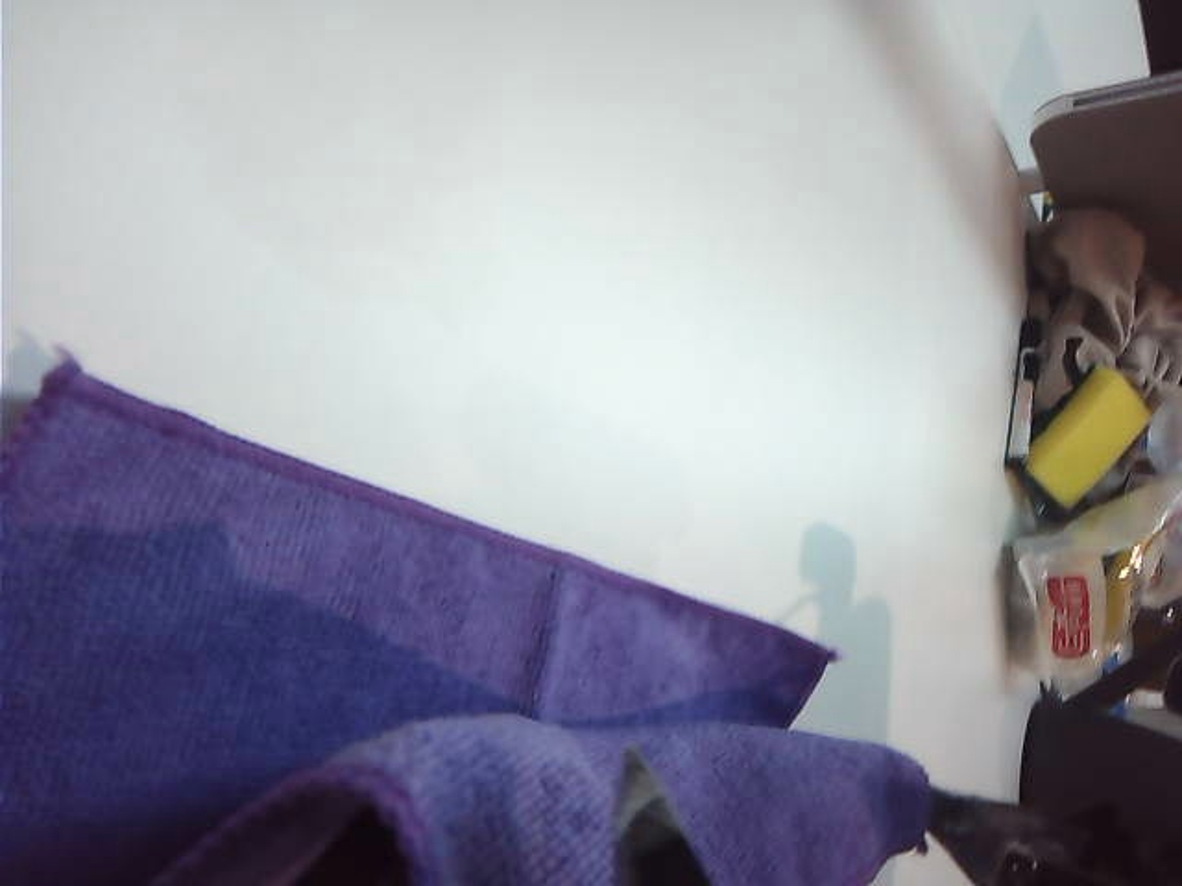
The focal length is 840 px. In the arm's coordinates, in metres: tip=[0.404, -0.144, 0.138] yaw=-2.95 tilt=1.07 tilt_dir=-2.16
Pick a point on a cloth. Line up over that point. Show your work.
Cloth: at (277, 611)
Spot straight below the gripper: (146, 699)
Error right in the picture ≈ 0.024 m
Error up in the picture ≈ 0.016 m
Picture right, in the arm's axes = (cos(yaw), sin(yaw)) = (cos(-2.95), sin(-2.95)) = (-0.982, -0.190)
Picture up, in the arm's axes = (-sin(yaw), cos(yaw)) = (0.190, -0.982)
Move = error right · picture right + error up · picture up = 0.024 · (-0.982, -0.190) + 0.016 · (0.190, -0.982) = (-0.021, -0.020) m
Target = tip + move = (0.404, -0.144) + (-0.021, -0.020) = (0.383, -0.164) m
Length of the move = √((-0.021)² + (-0.020)²) = 0.029 m
Lined up before the move (within 0.02 m)? 0.029 ≥ 0.02, so no
